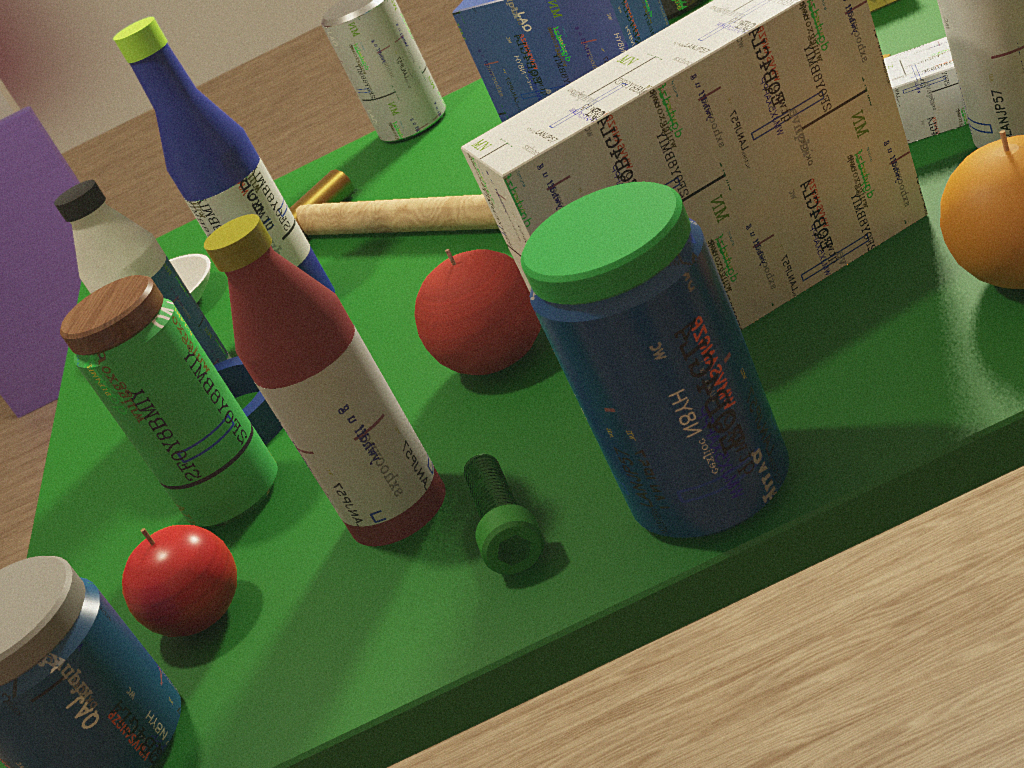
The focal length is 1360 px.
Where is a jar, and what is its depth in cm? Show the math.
Pixel: (169, 400)
Edge pixels: (96, 291), (244, 514)
Apparent size = sqrt((244 - 96)^2 + (514 - 291)^2) = 268 px
Actual size ≈ 15.4 cm
Distance from the camera = focal length * actual size / apparent size = 1360 * 15.4 / 268 = 78.1 cm
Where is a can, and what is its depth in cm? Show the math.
Pixel: (384, 67)
Edge pixels: (351, 82), (417, 49)
Apparent size = sqrt((417 - 351)^2 + (82 - 49)^2) = 74 px
Actual size ≈ 6.4 cm
Distance from the camera = focal length * actual size / apparent size = 1360 * 6.4 / 74 = 117.6 cm
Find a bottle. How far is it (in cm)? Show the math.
Pixel: (210, 150)
Edge pixels: (179, 189), (253, 146)
Apparent size = sqrt((253 - 179)^2 + (189 - 146)^2) = 86 px
Actual size ≈ 5.9 cm
Distance from the camera = focal length * actual size / apparent size = 1360 * 5.9 / 86 = 93.3 cm
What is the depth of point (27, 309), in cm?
327.6
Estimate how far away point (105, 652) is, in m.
0.63
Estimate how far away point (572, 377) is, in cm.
59.5
